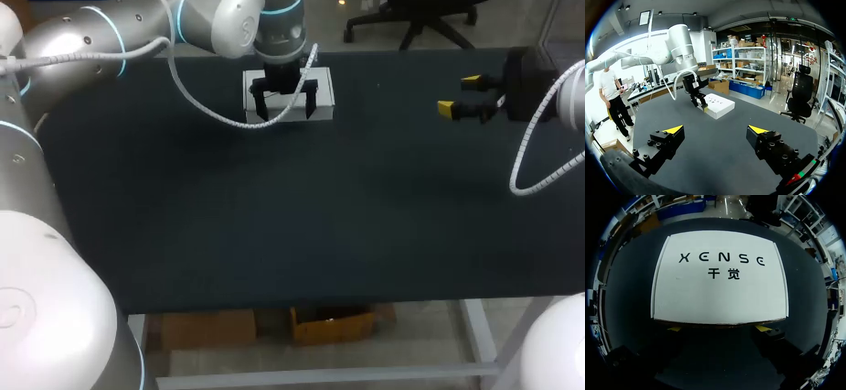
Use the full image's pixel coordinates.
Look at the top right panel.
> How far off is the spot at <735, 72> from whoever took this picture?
300.0 centimeters.
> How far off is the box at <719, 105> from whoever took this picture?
43.8 centimeters.
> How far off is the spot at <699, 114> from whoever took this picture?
44.0 centimeters.
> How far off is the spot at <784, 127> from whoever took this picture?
27.9 centimeters.
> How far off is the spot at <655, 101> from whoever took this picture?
62.4 centimeters.
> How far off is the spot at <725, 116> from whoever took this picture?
41.4 centimeters.
